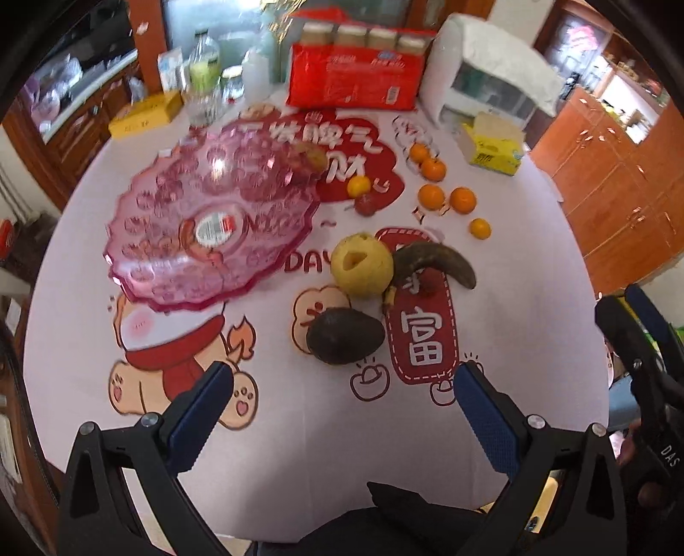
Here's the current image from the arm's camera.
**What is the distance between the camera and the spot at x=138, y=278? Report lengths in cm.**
22.3 cm

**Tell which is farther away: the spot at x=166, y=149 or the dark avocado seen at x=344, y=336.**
The spot at x=166, y=149

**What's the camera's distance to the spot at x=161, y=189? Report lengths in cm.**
30.0 cm

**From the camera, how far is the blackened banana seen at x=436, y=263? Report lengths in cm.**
31.8 cm

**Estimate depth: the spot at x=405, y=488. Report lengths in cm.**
22.5 cm

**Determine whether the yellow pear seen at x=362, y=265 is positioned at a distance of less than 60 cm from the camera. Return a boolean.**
True

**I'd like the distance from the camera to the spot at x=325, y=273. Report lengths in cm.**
31.6 cm

